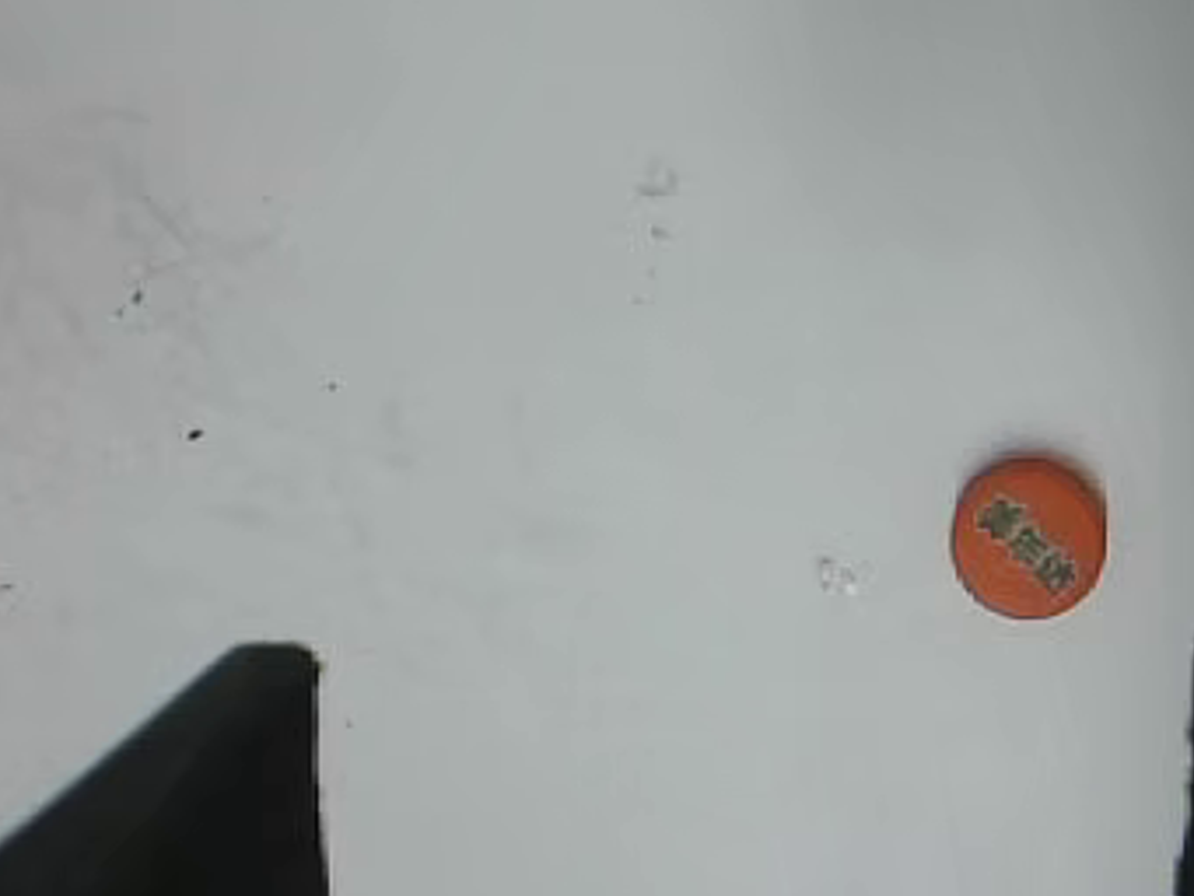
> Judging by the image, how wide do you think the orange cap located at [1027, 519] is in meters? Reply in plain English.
About 0.028 m, judging by the image.
